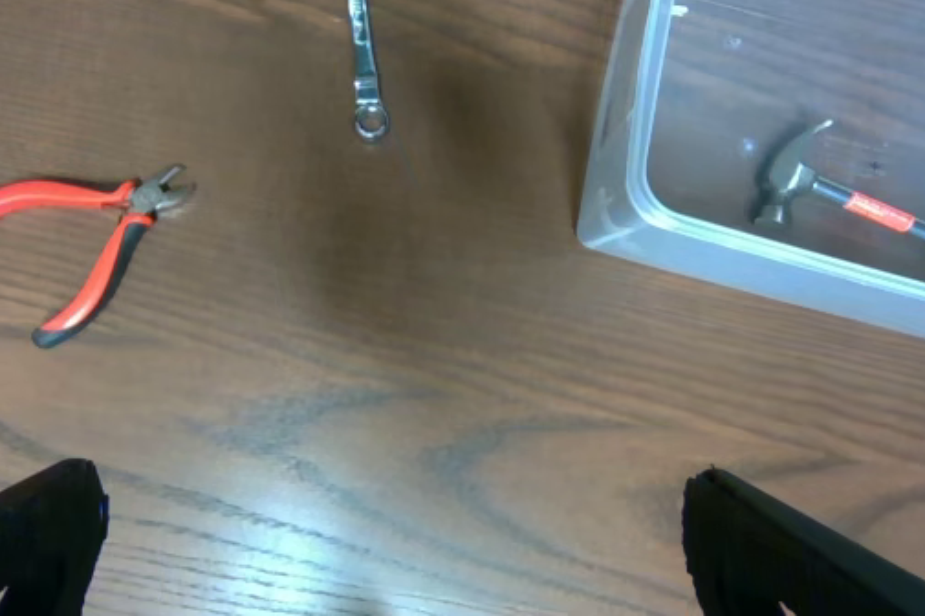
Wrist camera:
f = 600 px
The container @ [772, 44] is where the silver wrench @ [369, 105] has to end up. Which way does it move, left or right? right
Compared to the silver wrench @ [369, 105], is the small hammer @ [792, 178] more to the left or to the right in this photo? right
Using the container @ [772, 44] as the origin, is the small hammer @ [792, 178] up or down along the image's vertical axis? down
